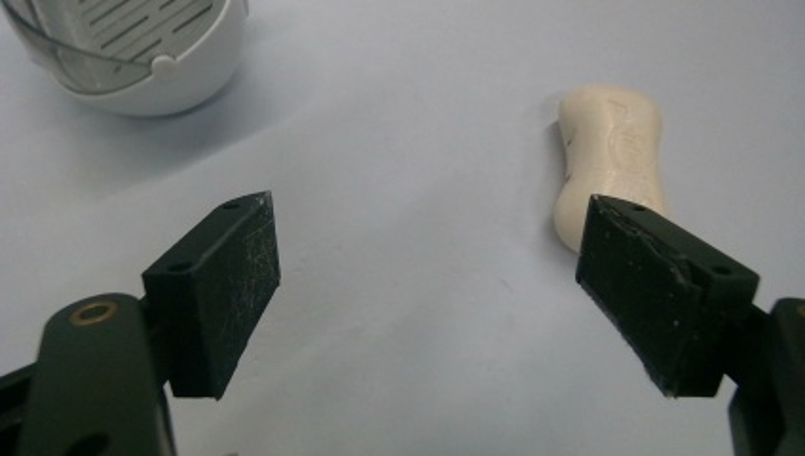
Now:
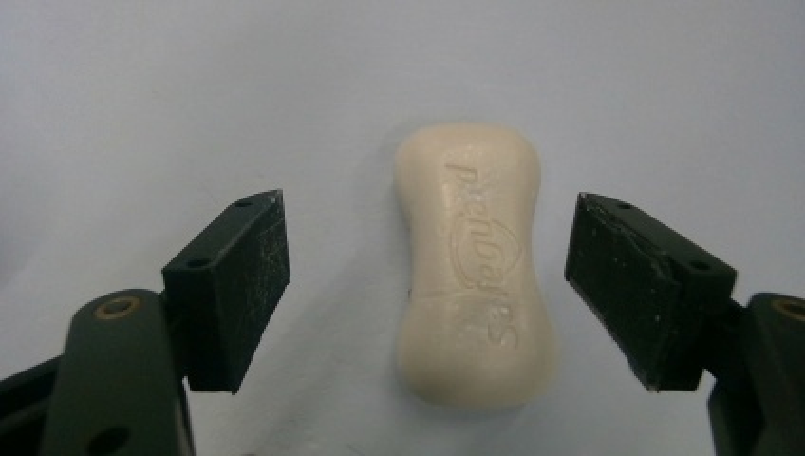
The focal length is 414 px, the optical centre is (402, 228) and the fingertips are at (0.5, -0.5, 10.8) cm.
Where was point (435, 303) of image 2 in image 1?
[595, 175]
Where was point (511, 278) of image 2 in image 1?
[648, 171]
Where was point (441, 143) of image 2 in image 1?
[602, 88]
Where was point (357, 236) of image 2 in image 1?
[521, 151]
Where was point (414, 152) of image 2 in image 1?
[581, 93]
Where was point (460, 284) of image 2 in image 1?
[614, 166]
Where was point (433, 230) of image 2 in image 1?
[596, 135]
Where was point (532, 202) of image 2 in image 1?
[659, 138]
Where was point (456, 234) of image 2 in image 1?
[613, 138]
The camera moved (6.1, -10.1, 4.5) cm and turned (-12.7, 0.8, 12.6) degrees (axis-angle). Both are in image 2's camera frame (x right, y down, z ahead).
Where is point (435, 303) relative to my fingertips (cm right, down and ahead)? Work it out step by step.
Same point in image 1: (595, 175)
Lens distortion: small
Without the rotation = (595, 175) rotated by (12.7, -0.8, -12.6) degrees = (573, 35)
Disparity in y = 35 - 303 = -268 px
Pixels from centre = 35 - 228 = -193 px
Depth = (focal length · move down - pixels from centre · move ahead) / disparity = (414 · (-10.1) - (-193) · 4.5) / (-268) = (-4181.4 - (-868.5)) / (-268) = -3312.9 / (-268) = 12.4 cm
Right of the camera = (x - centre x) · depth / focal length = (435 - 402) · 12.4 / 414 = 1.0 cm
Down from the camera = (y - centre y) · depth / focal length = (303 - 228) · 12.4 / 414 = 2.2 cm
From the fingertips = (right, down, depth) - fingertips = (1.0, 2.2, 12.4) - (0.5, -0.5, 10.8) = (0.5, 2.7, 1.6) cm
Between the fingers? no
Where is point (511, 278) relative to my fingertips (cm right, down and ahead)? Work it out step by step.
Same point in image 1: (648, 171)
Lens distortion: small
Without the rotation = (648, 171) rotated by (12.7, -0.8, -12.6) degrees = (628, 18)
Disparity in y = 18 - 278 = -260 px
Pixels from centre = 18 - 228 = -210 px
Depth = (focal length · move down - pixels from centre · move ahead) / disparity = (414 · (-10.1) - (-210) · 4.5) / (-260) = (-4181.4 - (-945)) / (-260) = -3236.4 / (-260) = 12.4 cm
Right of the camera = (x - centre x) · depth / focal length = (511 - 402) · 12.4 / 414 = 3.3 cm
Down from the camera = (y - centre y) · depth / focal length = (278 - 228) · 12.4 / 414 = 1.5 cm
From the fingertips = (right, down, depth) - fingertips = (3.3, 1.5, 12.4) - (0.5, -0.5, 10.8) = (2.8, 2.0, 1.6) cm
Between the fingers? no
